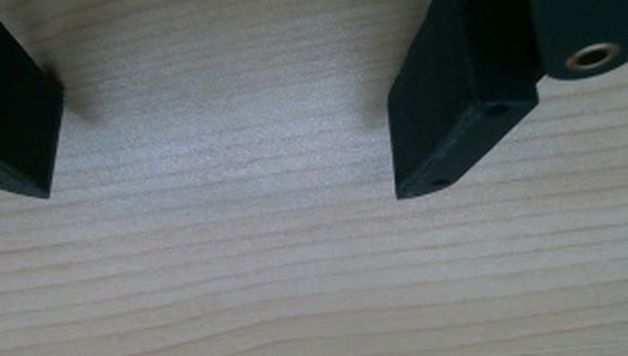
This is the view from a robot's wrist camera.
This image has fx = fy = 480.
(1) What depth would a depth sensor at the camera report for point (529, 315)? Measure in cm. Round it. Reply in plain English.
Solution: 14 cm, roughly.
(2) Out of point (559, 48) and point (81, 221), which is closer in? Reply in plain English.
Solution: point (559, 48)
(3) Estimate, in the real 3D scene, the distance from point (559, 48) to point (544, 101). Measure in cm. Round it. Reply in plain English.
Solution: Roughly 5 cm in a straight line.
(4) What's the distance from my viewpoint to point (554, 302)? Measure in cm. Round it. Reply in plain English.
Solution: I'd say 14 cm.
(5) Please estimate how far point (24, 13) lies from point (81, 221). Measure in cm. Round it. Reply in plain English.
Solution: ~5 cm
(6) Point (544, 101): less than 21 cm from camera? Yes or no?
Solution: Yes
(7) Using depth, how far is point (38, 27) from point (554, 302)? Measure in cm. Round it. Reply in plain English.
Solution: approx 15 cm
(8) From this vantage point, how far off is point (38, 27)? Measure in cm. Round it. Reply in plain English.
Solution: I'd say 9 cm.
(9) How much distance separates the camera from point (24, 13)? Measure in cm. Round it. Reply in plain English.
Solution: It's about 9 cm away.
